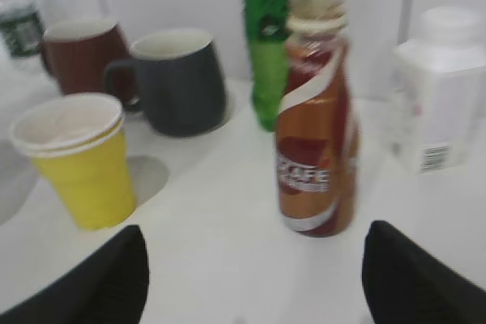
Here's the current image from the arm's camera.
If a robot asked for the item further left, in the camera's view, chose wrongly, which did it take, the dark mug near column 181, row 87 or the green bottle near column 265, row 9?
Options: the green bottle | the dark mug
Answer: the green bottle
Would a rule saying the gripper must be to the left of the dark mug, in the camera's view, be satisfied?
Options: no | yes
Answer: no
